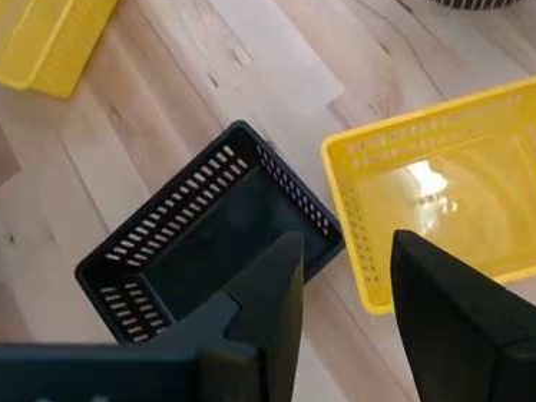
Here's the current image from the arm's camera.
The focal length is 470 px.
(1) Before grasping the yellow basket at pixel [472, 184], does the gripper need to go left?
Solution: no
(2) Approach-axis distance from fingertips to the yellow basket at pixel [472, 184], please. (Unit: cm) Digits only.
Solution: 21.5
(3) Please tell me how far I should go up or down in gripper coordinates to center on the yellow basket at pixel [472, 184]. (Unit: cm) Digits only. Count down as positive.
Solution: 6.9
